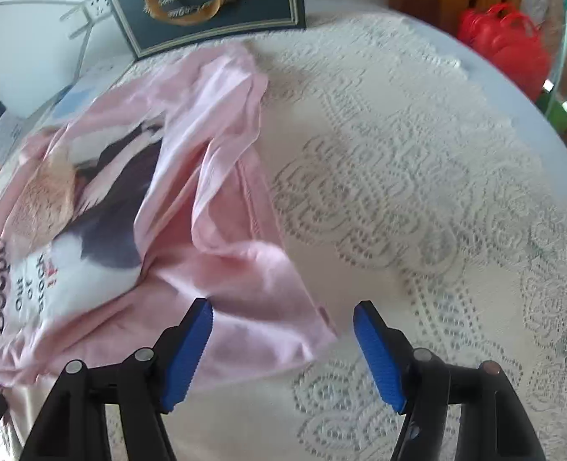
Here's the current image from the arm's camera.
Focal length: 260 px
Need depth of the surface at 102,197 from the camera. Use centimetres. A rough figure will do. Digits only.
18

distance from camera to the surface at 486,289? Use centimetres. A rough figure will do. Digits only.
12

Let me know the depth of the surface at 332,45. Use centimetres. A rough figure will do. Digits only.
25

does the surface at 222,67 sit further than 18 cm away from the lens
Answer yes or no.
yes

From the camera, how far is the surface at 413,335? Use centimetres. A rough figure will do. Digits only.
12

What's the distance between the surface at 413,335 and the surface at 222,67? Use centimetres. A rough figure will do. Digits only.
29

